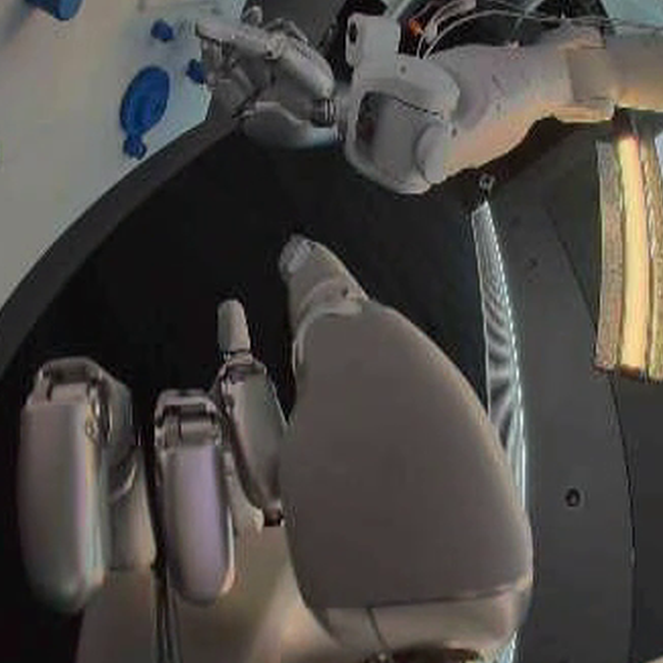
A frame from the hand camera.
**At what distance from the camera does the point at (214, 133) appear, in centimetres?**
It's roughly 44.5 cm from the lens.

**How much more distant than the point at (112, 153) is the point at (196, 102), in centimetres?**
About 9.6 cm.

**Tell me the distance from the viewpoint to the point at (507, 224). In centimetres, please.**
Depth: 208.3 cm.

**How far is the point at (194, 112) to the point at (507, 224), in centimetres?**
Roughly 252.1 cm.

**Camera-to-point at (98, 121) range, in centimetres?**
About 16.0 cm.

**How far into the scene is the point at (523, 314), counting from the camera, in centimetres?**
Maybe 160.9 cm.

